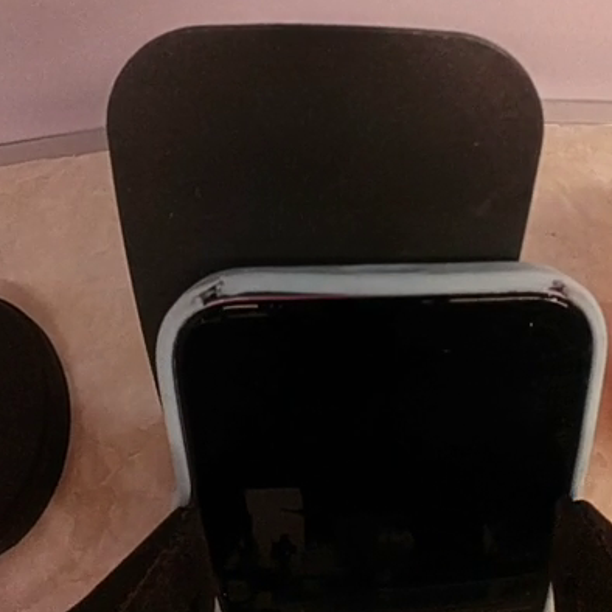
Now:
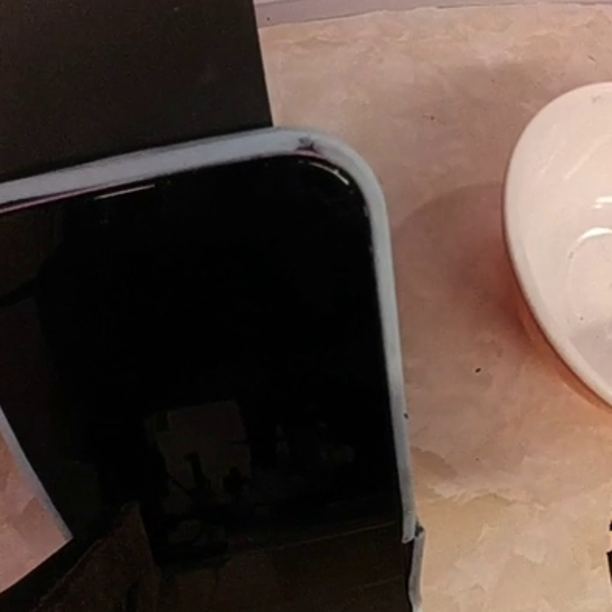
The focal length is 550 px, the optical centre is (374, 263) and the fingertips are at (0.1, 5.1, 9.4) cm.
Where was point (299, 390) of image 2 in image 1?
[478, 491]
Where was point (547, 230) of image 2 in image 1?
out of view
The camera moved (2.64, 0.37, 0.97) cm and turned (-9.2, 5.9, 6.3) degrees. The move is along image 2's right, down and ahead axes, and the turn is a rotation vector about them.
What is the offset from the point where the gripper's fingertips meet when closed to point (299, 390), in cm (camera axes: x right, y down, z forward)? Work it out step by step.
In image 1: (478, 491)
Lens distortion: too large to triangulate
Depth: about 9.2 cm
Right of the camera = (x - centre x) * depth / focal length = (299 - 374) * 9.2 / 550 = -1.3 cm
Down from the camera = (y - centre y) * depth / focal length = (390 - 263) * 9.2 / 550 = 2.1 cm
From the fingertips = (right, down, depth) - fingertips = (-1.3, 2.1, 9.2) - (0.1, 5.1, 9.4) = (-1.4, -3.0, -0.2) cm
Would the fingertips close on that exact spot? no
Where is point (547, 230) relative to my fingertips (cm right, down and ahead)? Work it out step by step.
In image 1: out of view, so can't triangulate
Depth: about 16.3 cm
Right of the camera: about 5.3 cm
Down from the camera: about -1.0 cm
From the fingertips = (right, down, depth) - fingertips = (5.3, -1.0, 16.3) - (0.1, 5.1, 9.4) = (5.2, -6.1, 6.9) cm
Would the fingertips close on that exact spot? no
